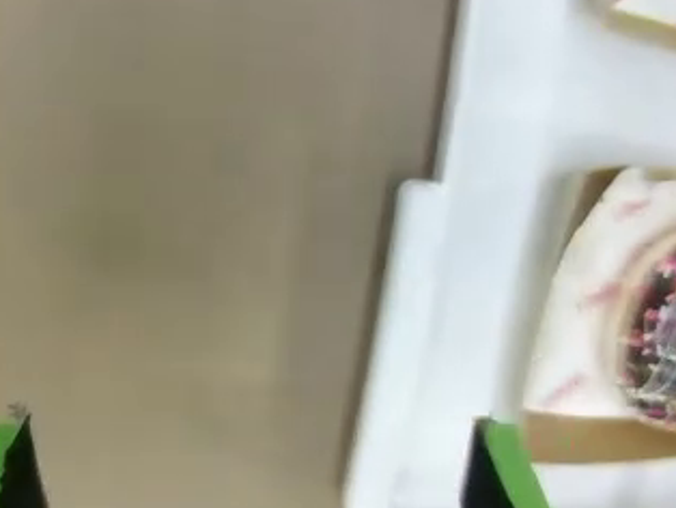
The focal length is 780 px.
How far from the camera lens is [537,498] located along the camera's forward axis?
0.123 meters

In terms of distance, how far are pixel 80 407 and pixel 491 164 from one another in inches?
7.97

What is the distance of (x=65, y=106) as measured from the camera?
0.926ft

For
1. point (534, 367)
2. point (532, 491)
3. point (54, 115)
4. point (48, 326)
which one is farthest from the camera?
point (534, 367)

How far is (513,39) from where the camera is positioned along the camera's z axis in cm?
30.2

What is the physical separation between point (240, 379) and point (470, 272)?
0.108m

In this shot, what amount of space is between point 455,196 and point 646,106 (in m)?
0.098

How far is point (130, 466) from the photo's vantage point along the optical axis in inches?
13.21

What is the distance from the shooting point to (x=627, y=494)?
0.386m

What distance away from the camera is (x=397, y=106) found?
0.309m

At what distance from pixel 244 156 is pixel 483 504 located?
0.643ft

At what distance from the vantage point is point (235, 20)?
286mm

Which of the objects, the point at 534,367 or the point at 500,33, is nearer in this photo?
the point at 500,33

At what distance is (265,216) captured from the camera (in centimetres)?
31.2

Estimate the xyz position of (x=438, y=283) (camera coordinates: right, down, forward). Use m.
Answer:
(0.042, 0.012, 0.326)

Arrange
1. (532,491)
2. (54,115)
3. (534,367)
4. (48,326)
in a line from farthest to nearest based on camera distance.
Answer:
1. (534,367)
2. (48,326)
3. (54,115)
4. (532,491)

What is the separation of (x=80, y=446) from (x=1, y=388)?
0.045m

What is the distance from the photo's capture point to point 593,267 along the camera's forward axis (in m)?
0.339

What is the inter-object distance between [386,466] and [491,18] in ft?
0.631

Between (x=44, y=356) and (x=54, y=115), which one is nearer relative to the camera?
(x=54, y=115)

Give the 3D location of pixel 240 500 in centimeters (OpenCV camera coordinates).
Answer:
(-4.3, 11.6, 35.2)

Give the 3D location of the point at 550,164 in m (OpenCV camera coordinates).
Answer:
(0.090, -0.037, 0.321)
